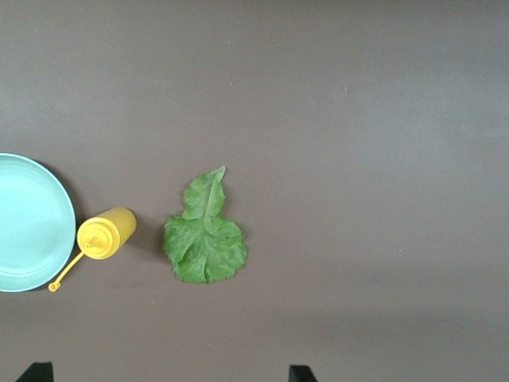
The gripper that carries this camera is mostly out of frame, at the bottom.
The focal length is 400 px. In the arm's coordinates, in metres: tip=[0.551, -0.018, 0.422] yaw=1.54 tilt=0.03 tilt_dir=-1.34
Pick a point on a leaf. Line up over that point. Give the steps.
Leaf: at (206, 250)
Where the gripper would land: (199, 234)
Offset right in the image ≈ 0.011 m
Offset up in the image ≈ -0.022 m
Image right, in the arm's axes = (cos(yaw), sin(yaw)) = (cos(1.54), sin(1.54)) = (0.031, 1.000)
Image up, in the arm's axes = (-sin(yaw), cos(yaw)) = (-1.000, 0.031)
Move = offset right × image right + offset up × image up = 0.011 × (0.031, 1.000) + (-0.022) × (-1.000, 0.031) = (0.022, 0.010) m
New position = tip + move = (0.551, -0.018) + (0.022, 0.010) = (0.573, -0.008) m
Length of the move = √(0.022² + 0.010²) = 0.024 m
Lined up before moving (within 0.02 m)? 0.024 ≥ 0.02, so no
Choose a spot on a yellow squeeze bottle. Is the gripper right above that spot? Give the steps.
Yellow squeeze bottle: at (106, 232)
Where the gripper would land: (199, 234)
Offset right in the image ≈ -0.097 m
Offset up in the image ≈ 0.023 m
Image right, in the arm's axes = (cos(yaw), sin(yaw)) = (cos(1.54), sin(1.54)) = (0.031, 1.000)
Image up, in the arm's axes = (-sin(yaw), cos(yaw)) = (-1.000, 0.031)
Move = offset right × image right + offset up × image up = -0.097 × (0.031, 1.000) + 0.023 × (-1.000, 0.031) = (-0.026, -0.096) m
New position = tip + move = (0.551, -0.018) + (-0.026, -0.096) = (0.525, -0.114) m
Length of the move = √((-0.026)² + (-0.096)²) = 0.099 m
Lined up (within 0.02 m)? 0.099 ≥ 0.02, so no
